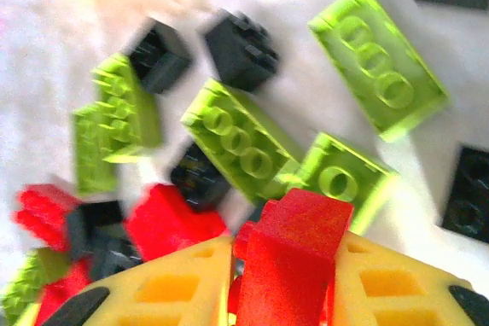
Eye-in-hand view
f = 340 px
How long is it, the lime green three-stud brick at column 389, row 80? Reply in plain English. The span of the lime green three-stud brick at column 389, row 80 along its longest direction is 0.066 m.
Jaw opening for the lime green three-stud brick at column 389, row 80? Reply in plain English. The width across the lime green three-stud brick at column 389, row 80 works out to 0.030 m.
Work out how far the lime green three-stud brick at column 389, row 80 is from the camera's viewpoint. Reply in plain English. The lime green three-stud brick at column 389, row 80 lies at roughly 0.141 m from the camera.
